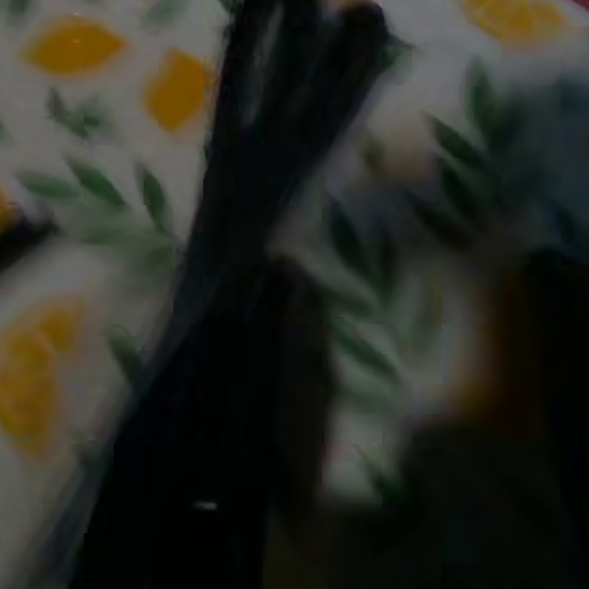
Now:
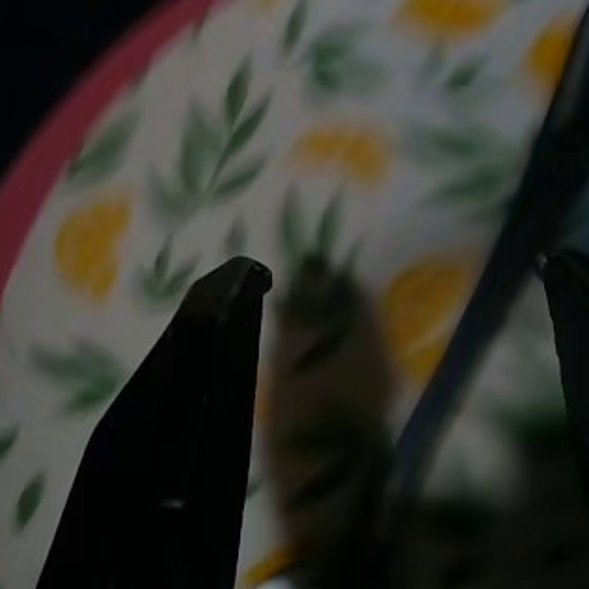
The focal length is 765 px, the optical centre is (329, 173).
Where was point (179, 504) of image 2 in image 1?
on the gripper
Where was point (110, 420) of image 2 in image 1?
on the gripper
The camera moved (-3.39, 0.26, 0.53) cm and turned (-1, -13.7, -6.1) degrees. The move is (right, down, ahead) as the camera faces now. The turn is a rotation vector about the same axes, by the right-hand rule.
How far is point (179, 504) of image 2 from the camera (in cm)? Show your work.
Same point in image 1: it moves with the camera, so can't triangulate
Depth ≈ 6.8 cm
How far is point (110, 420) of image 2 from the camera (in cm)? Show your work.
Same point in image 1: it moves with the camera, so can't triangulate
Depth ≈ 7.7 cm
